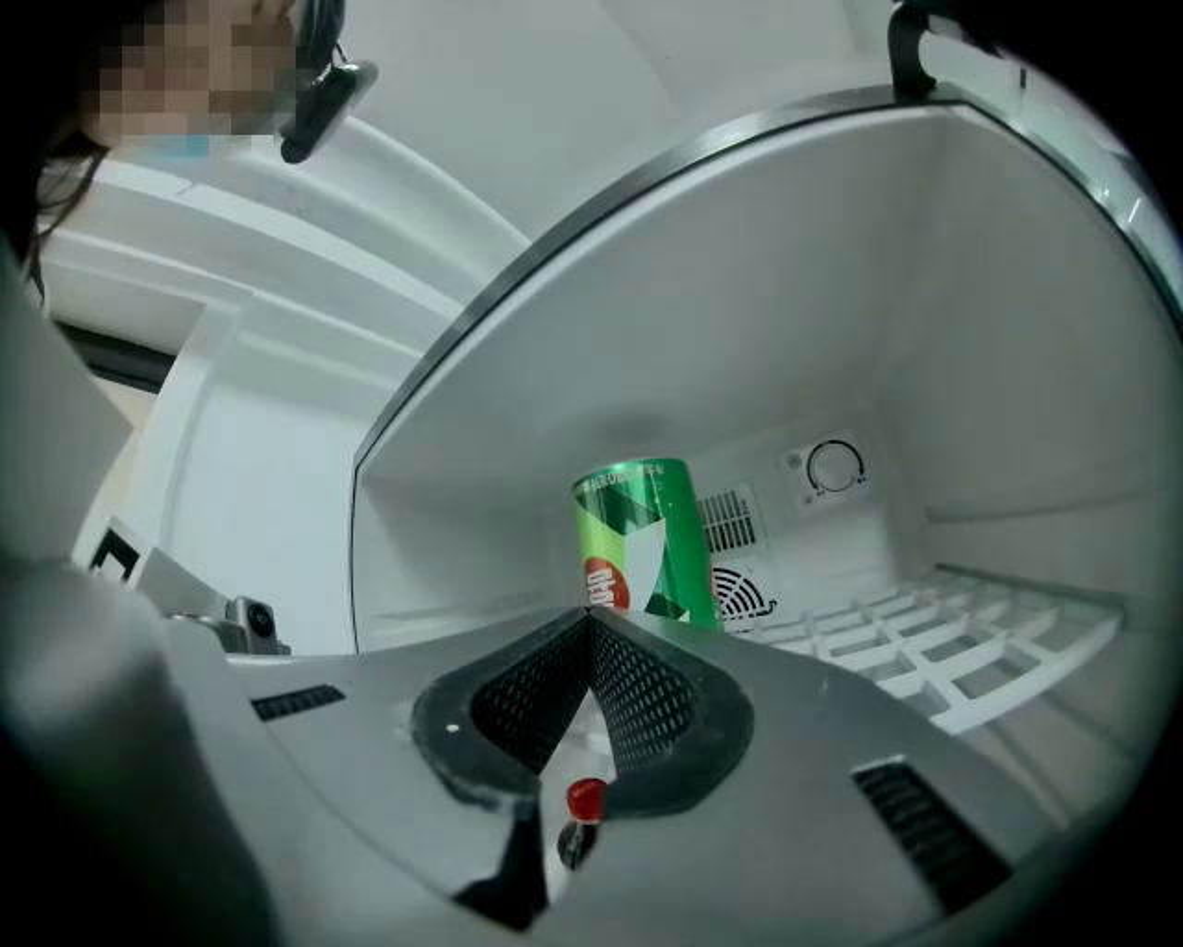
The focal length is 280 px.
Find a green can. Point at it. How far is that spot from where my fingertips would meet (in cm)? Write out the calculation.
Where the fingertips would meet: pixel (573, 603), depth: about 10.7 cm
Green can: pixel (642, 541), depth: about 11.6 cm
Ahead = object depth - fingertip depth = 11.6 - 10.7 = 0.9 cm
Right of the fingertips: about 2.9 cm
Down from the fingertips: about -2.3 cm
Total distance = sqrt(ahead^2 + right^2 + down^2) = sqrt(0.9^2 + 2.9^2 + (-2.3)^2) = 3.8 cm
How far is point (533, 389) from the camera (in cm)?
12.7
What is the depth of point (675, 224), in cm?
6.3
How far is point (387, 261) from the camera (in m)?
0.61
